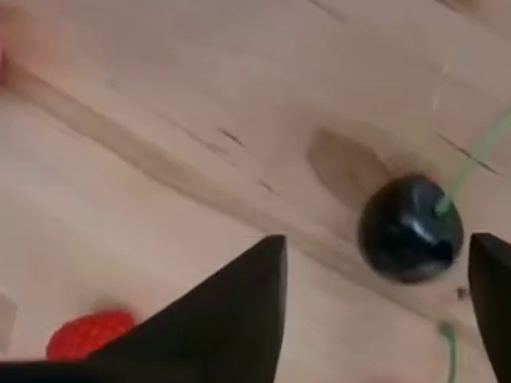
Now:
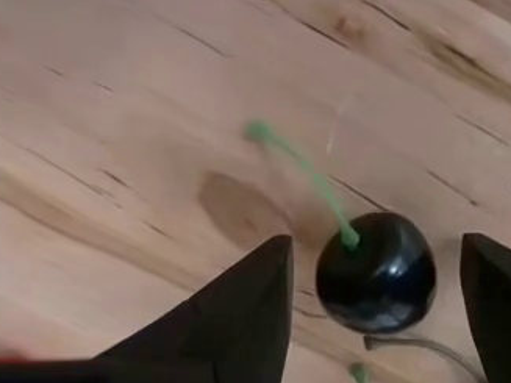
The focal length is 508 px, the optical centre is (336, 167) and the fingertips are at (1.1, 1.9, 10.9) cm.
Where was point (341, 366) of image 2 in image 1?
[431, 324]
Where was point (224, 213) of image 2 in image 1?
[329, 169]
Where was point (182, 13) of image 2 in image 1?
out of view
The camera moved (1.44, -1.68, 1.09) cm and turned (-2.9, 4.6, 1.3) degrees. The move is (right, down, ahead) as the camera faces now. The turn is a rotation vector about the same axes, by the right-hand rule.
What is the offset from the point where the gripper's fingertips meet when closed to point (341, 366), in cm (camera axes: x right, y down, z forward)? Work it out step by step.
Match in image 1: (431, 324)
Lens distortion: small
With the camera's turn undone = (431, 324) rotated by (2.9, -4.6, -1.3) degrees = (391, 293)
Parallax in y = 293 − 366 = -73 px
Pixels from centre = 293 − 167 = 126 px
Depth = (focal length × move down − pixels from centre × move ahead) / parallax = (508 × (-1.68) − 126 × 1.09) / (-73) = (-853.44 − 137.34) / (-73) = -990.78 / (-73) = 13.6 cm
Right of the camera = (x − centre x) × depth / focal length = (341 − 336) × 13.6 / 508 = 0.1 cm
Down from the camera = (y − centre y) × depth / focal length = (366 − 167) × 13.6 / 508 = 5.3 cm
From the fingertips = (right, down, depth) − fingertips = (0.1, 5.3, 13.6) − (1.1, 1.9, 10.9) = (-1.0, 3.4, 2.7) cm
Between the fingers? no
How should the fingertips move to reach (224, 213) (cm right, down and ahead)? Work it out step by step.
Match in image 1: (329, 169)
Lens distortion: small
With the camera's turn undone = (329, 169) rotated by (2.9, -4.6, -1.3) degrees = (288, 144)
Parallax in y = 144 − 213 = -69 px
Pixels from centre = 144 − 167 = -23 px
Depth = (focal length × move down − pixels from centre × move ahead) / parallax = (508 × (-1.68) − (-23) × 1.09) / (-69) = (-853.44 − (-25.07)) / (-69) = -828.37 / (-69) = 12.0 cm
Right of the camera = (x − centre x) × depth / focal length = (224 − 336) × 12.0 / 508 = -2.6 cm
Down from the camera = (y − centre y) × depth / focal length = (213 − 167) × 12.0 / 508 = 1.1 cm
From the fingertips = (right, down, depth) − fingertips = (-2.6, 1.1, 12.0) − (1.1, 1.9, 10.9) = (-3.7, -0.8, 1.1) cm
Between the fingers? maybe
